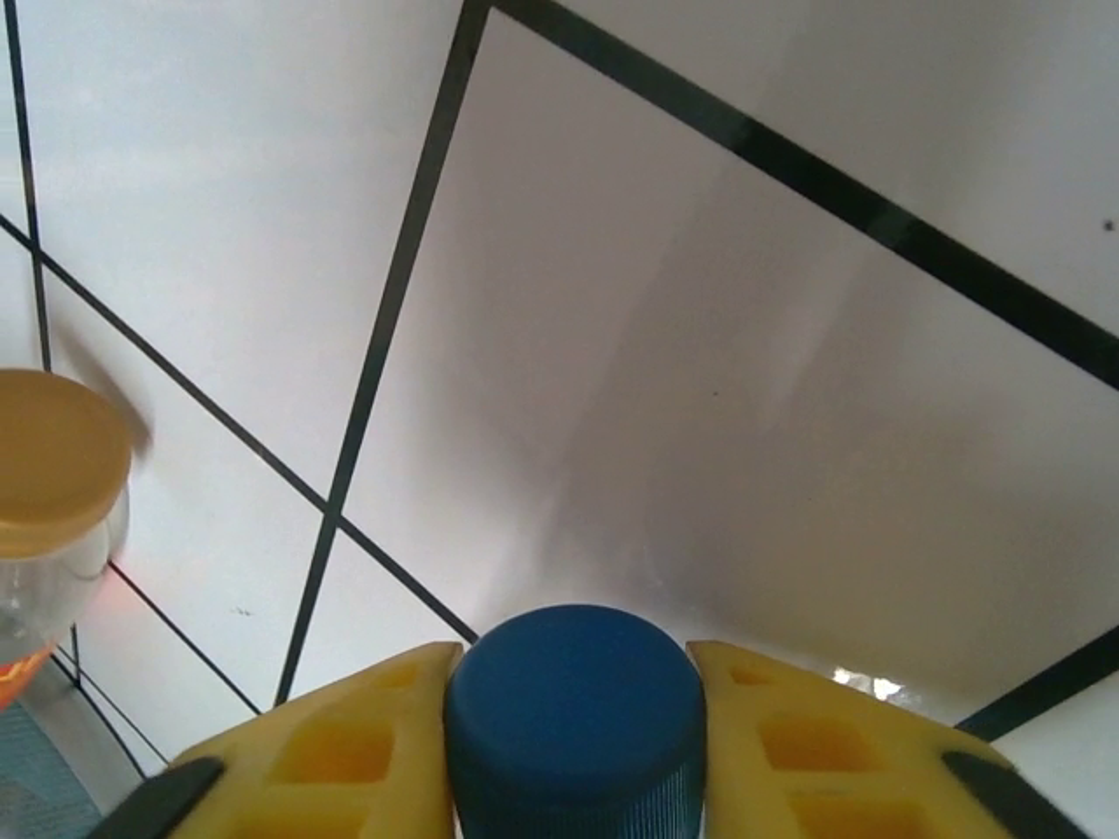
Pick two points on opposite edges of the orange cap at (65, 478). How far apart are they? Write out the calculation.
Actual size ≈ 3.7 cm
Edge pixels: (65, 378), (65, 544)
Size in pixels = 544 − 378 = 166 px
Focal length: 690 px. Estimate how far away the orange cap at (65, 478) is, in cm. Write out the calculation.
Depth = focal length × actual size / size in pixels = 690 × 3.7 / 166 = 15.4 cm
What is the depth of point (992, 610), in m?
0.08
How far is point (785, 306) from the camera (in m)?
0.08
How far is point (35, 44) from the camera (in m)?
0.13
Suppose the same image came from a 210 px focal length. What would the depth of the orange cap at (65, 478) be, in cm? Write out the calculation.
Depth = focal length × actual size / size in pixels = 210 × 3.7 / 166 = 4.7 cm
